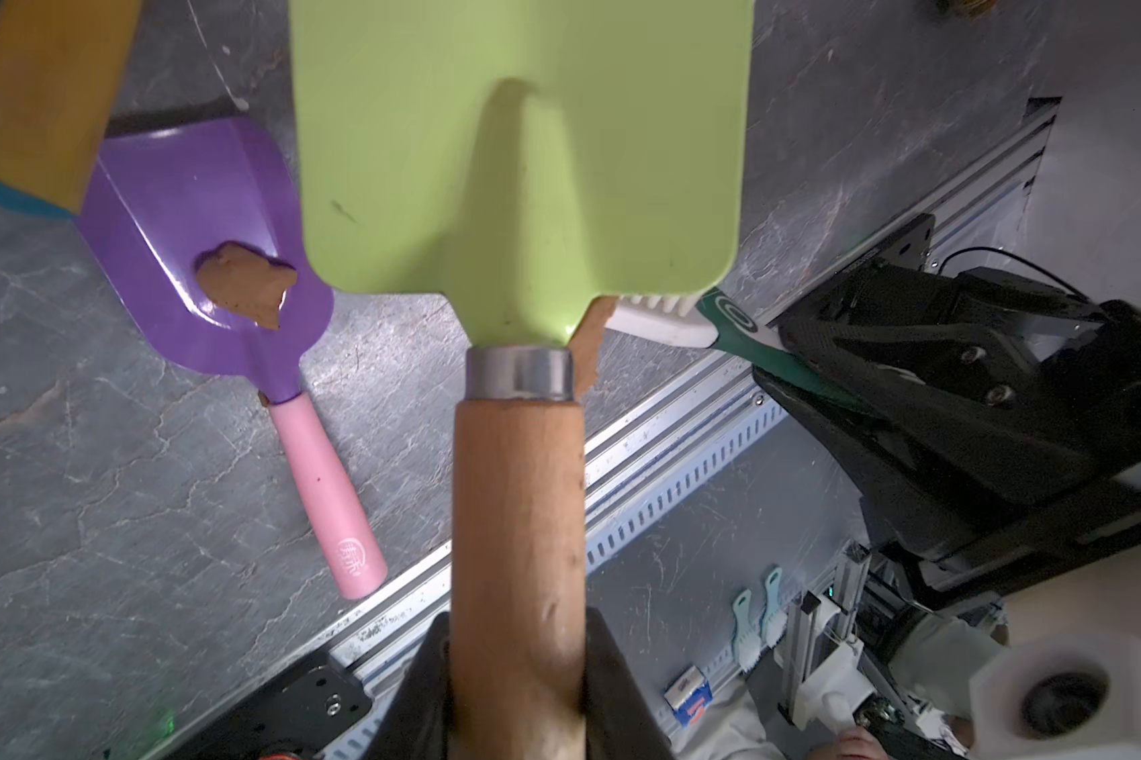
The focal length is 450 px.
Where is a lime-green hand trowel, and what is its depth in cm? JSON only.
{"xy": [520, 138], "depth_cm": 6.8}
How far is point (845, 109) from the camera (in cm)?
31.5
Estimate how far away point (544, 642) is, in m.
0.061
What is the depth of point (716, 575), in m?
0.505
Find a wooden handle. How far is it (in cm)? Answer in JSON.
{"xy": [516, 759], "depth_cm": 5.9}
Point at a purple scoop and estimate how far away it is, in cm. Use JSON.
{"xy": [189, 188], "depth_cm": 16.0}
